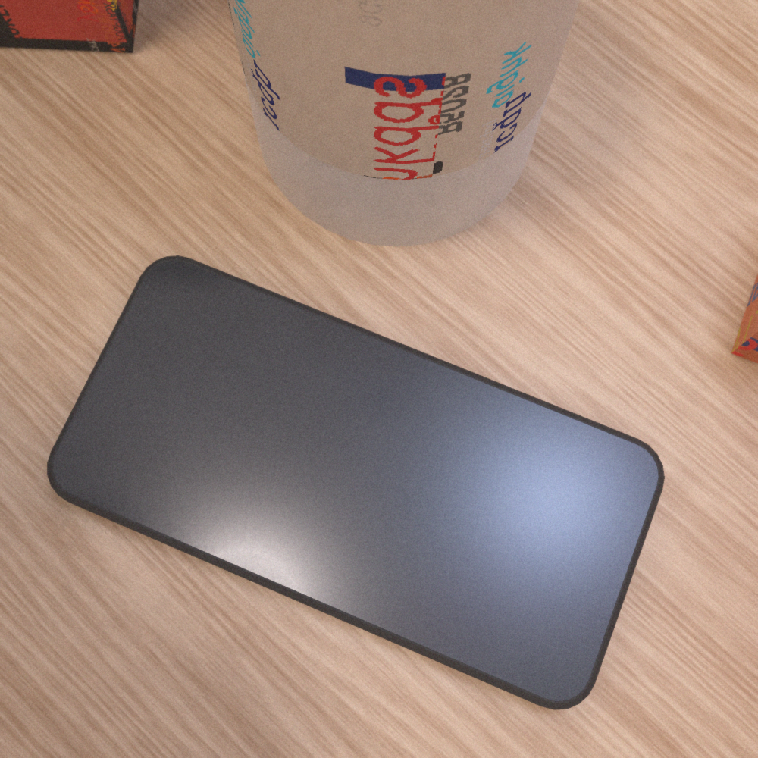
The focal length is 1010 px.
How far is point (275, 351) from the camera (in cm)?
25.2
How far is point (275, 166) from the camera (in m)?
0.259
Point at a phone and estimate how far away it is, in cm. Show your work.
Position in the image: (362, 479)
Endpoints: (97, 361), (627, 588)
Apparent span = sqrt((627 - 97)^2 + (588 - 361)^2) = 577 px
True span ≈ 14.0 cm
Depth = focal length * true span / apparent span = 1010 * 14.0 / 577 = 24.5 cm
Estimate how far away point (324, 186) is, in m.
0.243
